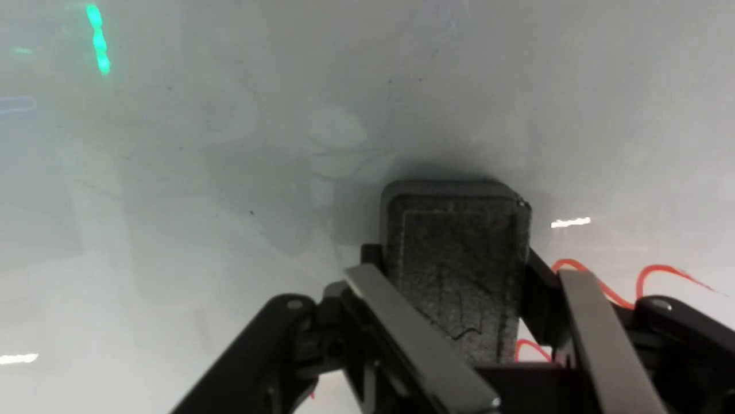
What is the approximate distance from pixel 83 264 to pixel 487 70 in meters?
0.18

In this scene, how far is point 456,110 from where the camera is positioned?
16.2cm

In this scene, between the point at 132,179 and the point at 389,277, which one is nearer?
the point at 389,277

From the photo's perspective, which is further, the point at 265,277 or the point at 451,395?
the point at 265,277

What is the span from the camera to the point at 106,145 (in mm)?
169

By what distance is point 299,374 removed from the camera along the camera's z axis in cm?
11.0

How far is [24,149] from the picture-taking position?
6.65 inches

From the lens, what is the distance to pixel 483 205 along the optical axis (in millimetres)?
138

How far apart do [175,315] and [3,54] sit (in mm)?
121

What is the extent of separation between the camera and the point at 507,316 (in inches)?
5.79

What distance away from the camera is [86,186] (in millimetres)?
173

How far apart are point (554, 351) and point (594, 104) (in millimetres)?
92

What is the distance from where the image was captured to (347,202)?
0.572 ft

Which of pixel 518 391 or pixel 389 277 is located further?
pixel 389 277

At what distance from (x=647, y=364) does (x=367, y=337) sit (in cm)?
6.0

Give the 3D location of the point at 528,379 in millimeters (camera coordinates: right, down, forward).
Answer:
(34, 36, 89)

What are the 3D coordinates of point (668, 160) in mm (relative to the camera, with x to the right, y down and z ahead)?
(114, -19, 160)

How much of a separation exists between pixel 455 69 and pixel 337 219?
7.5 centimetres

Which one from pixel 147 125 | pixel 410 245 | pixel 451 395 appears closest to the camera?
pixel 451 395

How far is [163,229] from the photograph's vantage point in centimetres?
17.7

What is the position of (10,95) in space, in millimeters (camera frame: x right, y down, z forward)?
(-139, -44, 164)

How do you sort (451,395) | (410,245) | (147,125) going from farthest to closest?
(147,125), (410,245), (451,395)

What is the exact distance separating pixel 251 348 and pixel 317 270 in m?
0.09
